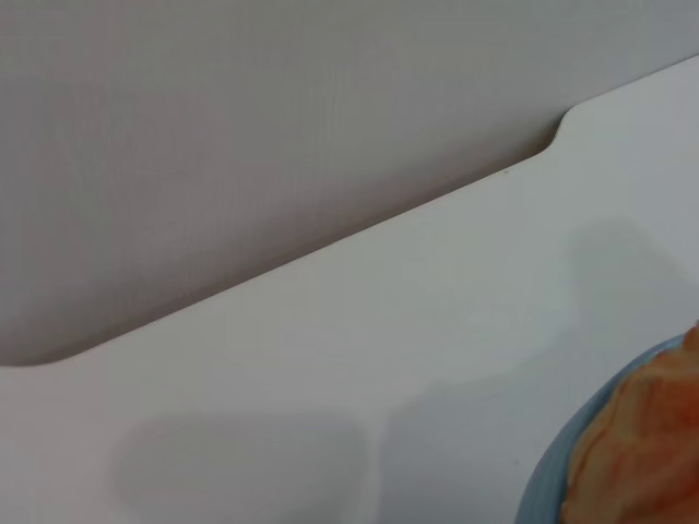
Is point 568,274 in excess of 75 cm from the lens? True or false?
false
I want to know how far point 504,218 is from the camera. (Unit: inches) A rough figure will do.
15 in
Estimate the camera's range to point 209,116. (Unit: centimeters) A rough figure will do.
28 cm
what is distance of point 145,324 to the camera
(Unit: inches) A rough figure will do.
14 in
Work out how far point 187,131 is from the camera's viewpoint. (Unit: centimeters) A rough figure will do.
28 cm
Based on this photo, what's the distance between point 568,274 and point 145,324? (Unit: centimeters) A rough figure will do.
23 cm
